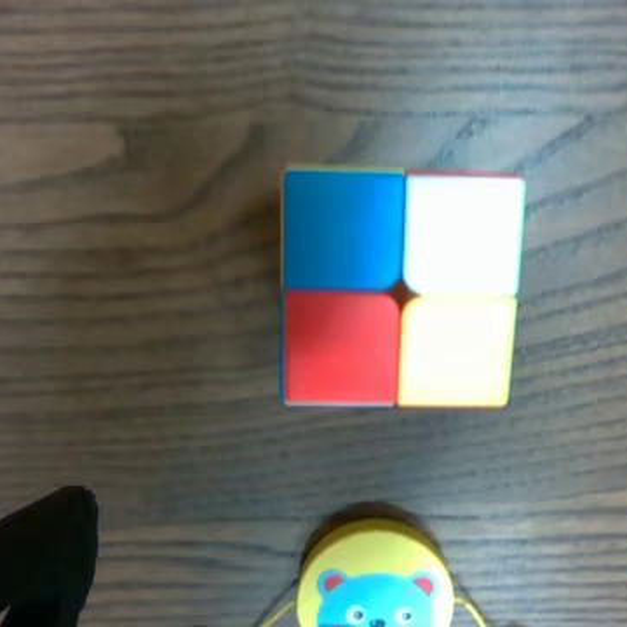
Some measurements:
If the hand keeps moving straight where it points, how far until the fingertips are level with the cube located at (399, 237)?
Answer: approximately 40 millimetres
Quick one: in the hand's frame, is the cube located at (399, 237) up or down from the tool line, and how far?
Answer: up: 36 millimetres
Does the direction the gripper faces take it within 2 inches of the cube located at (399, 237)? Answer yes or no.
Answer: yes
